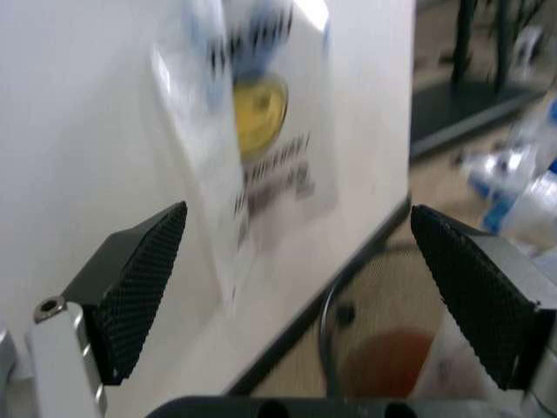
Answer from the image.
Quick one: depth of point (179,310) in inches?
17.0

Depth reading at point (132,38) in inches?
11.9

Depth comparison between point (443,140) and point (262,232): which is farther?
point (443,140)

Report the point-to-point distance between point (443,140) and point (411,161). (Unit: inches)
6.4

